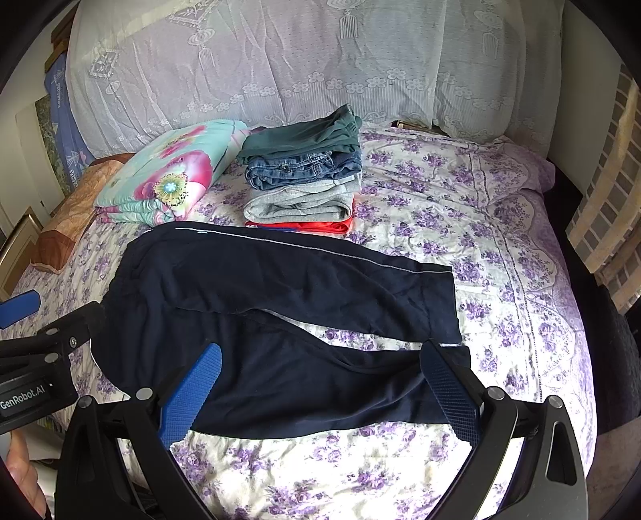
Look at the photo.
The real-world distance between the point at (525, 345) and the point at (272, 181) is approximately 591 millimetres.
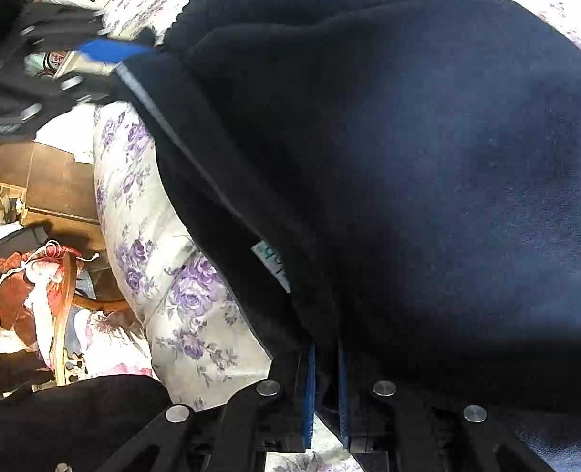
The real-world distance between the point at (551, 110) and the point at (567, 360) is approximately 89 millimetres.
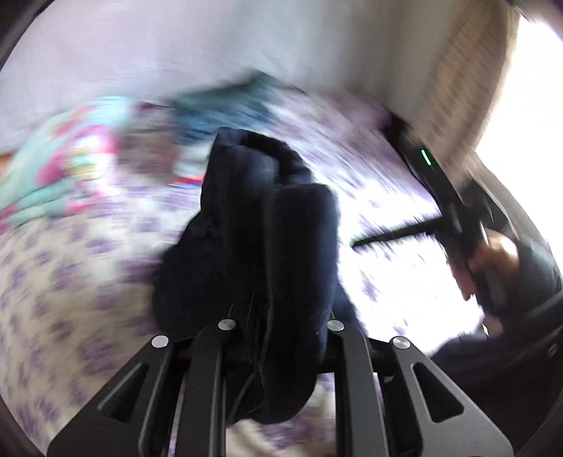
The real-world distance between the point at (145, 285) and the point at (320, 89) is approximately 854 millimetres.
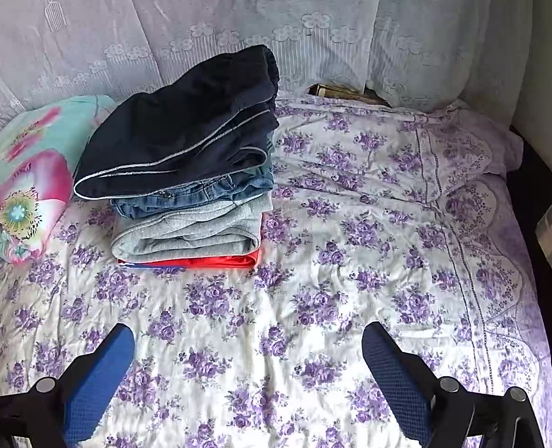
The real-world distance between the point at (429, 410) and the point at (397, 329) is approximately 360 millimetres.
